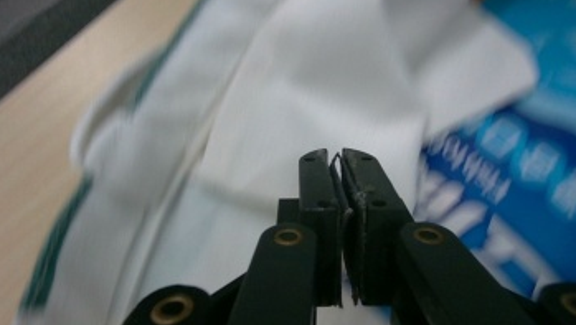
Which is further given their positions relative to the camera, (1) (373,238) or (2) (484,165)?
(2) (484,165)

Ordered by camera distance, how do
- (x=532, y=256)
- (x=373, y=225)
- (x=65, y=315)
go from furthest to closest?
(x=65, y=315)
(x=532, y=256)
(x=373, y=225)

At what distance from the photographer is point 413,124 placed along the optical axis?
14.3cm

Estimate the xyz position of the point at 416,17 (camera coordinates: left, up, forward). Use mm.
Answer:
(-58, 65, 156)

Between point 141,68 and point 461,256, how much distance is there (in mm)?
264

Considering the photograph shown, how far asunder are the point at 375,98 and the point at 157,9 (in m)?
0.223

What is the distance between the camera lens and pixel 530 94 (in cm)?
13.5

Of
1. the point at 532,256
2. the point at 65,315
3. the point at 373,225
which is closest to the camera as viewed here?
the point at 373,225

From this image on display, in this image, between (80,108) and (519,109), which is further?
(80,108)

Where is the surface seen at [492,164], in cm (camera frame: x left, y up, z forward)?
(-7.8, -0.1, 13.3)

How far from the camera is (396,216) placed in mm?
76

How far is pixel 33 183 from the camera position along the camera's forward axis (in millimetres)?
263

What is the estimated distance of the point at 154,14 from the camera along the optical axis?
294 millimetres

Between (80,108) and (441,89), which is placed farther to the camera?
(80,108)

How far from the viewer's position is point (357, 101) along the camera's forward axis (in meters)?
0.161

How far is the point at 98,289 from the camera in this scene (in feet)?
0.728

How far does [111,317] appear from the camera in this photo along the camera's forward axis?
8.50 inches

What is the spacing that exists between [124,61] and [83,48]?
0.044 meters

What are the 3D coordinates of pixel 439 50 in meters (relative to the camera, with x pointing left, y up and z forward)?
(-0.069, 0.051, 0.156)

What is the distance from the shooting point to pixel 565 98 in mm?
130

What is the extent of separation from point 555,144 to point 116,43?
11.85 inches

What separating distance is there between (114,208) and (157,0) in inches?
6.98

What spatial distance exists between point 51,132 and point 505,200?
29.7 cm
